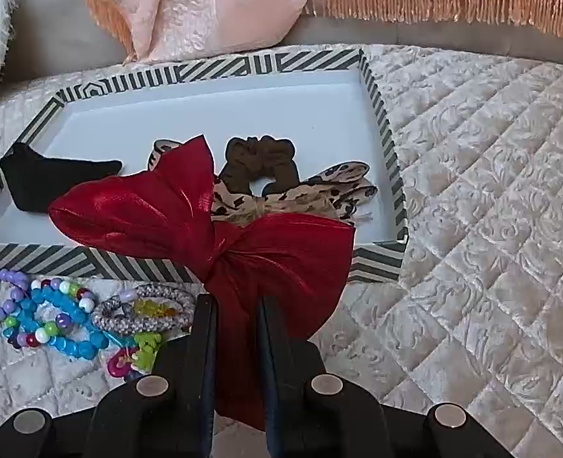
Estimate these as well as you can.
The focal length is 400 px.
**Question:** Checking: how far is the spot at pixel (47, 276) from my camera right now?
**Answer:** 0.246 m

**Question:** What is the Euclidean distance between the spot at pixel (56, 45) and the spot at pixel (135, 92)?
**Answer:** 0.311 m

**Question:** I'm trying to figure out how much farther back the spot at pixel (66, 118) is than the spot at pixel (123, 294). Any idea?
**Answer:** 0.158 m

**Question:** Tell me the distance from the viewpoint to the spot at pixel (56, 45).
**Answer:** 0.536 m

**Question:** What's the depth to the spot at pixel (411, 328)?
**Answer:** 0.199 m

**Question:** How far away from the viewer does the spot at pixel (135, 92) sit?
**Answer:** 0.381 m

